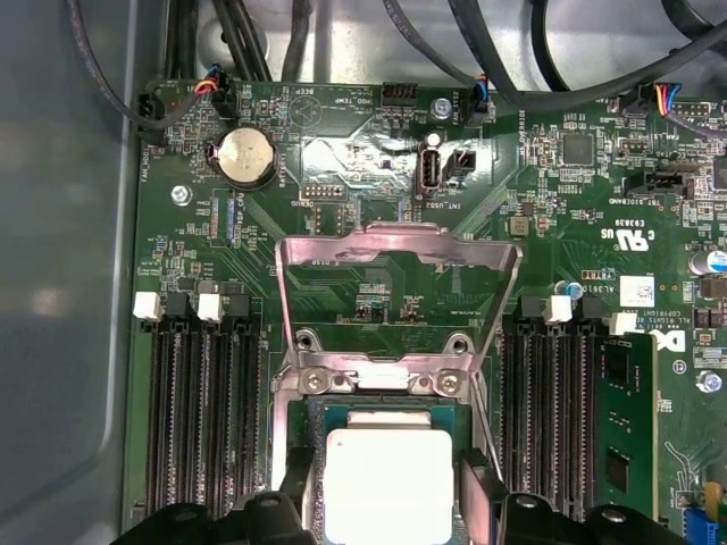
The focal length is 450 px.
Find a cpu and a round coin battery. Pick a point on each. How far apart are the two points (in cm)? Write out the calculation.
Cpu: at (389, 483), depth ≈ 14.4 cm
Round coin battery: at (247, 154), depth ≈ 16.0 cm
Offset in the image plane ≈ 12.0 cm
Depth offset = 16.0 - 14.4 = 1.6 cm
Distance = sqrt(offset in the image plane^2 + depth offset^2) = sqrt(12.0^2 + 1.6^2) = 12.1 cm
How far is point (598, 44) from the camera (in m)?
0.184
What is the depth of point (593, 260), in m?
0.166
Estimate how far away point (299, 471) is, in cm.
13.3
